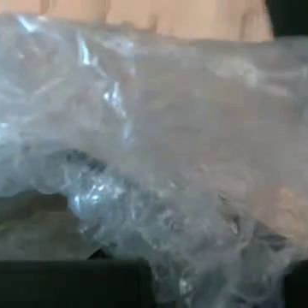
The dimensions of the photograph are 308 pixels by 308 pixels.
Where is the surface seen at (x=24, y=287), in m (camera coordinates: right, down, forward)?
(-0.016, 0.017, 0.035)

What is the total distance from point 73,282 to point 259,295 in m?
0.038

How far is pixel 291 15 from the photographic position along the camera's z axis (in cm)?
10.8

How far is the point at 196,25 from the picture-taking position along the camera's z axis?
0.803 feet

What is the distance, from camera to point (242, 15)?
0.248 metres

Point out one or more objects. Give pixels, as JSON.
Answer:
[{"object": "wrap", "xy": [144, 146]}]

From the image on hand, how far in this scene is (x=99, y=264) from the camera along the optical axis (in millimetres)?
35

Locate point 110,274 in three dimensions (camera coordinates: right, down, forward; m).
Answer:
(-0.005, 0.015, 0.034)

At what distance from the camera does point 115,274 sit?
34mm

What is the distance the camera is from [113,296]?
0.115 feet

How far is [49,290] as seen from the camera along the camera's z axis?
0.035m

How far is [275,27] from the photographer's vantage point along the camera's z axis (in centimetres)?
11.7
